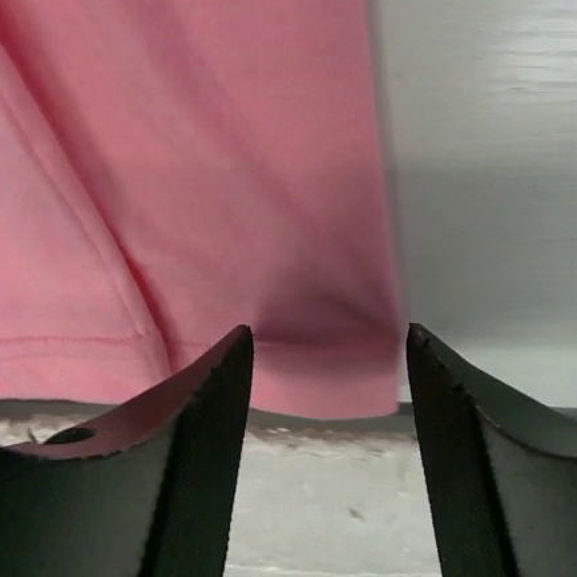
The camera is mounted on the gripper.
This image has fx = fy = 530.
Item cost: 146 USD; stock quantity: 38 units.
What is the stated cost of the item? The stated cost of the item is 146 USD.
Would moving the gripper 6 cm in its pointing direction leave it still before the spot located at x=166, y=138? nope
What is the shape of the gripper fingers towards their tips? The gripper fingers taper to narrow, pointed tips.
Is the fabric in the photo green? No, it is pink.
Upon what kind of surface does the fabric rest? The fabric rests on a pale, painted-looking surface.
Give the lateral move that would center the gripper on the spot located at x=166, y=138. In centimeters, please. left by 4.1 cm
